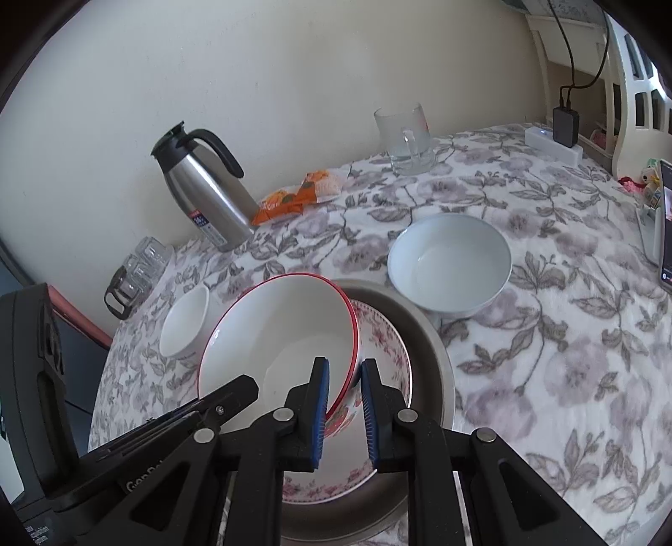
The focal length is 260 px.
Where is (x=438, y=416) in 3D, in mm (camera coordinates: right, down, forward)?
(63, 86, 131)

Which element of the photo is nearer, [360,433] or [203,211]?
[360,433]

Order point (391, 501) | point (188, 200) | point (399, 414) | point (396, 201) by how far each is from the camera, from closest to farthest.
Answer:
1. point (399, 414)
2. point (391, 501)
3. point (396, 201)
4. point (188, 200)

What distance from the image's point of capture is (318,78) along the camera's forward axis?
422 millimetres

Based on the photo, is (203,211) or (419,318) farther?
(203,211)

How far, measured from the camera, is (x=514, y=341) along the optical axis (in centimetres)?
18.7

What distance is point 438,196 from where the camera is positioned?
13.67 inches

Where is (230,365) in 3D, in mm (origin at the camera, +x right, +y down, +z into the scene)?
(-79, 68, 174)

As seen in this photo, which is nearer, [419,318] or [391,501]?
[391,501]

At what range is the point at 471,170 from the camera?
0.358m

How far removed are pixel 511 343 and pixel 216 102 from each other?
0.656 m

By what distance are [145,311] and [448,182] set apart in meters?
0.735

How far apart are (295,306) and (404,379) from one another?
0.093 metres

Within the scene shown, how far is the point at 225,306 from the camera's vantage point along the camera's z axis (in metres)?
0.393

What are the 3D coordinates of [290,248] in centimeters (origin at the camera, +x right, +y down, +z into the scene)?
(-7.1, -3.8, 40.0)

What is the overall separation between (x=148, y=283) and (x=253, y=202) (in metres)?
0.373

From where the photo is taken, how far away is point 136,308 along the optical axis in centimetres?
57.9

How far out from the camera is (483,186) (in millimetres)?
322

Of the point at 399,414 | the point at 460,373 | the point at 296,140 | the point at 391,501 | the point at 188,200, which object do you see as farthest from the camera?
the point at 296,140

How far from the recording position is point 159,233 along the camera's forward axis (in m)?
0.676

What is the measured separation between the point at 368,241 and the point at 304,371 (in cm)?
21.2

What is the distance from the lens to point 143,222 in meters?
0.640

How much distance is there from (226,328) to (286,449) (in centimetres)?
13.1
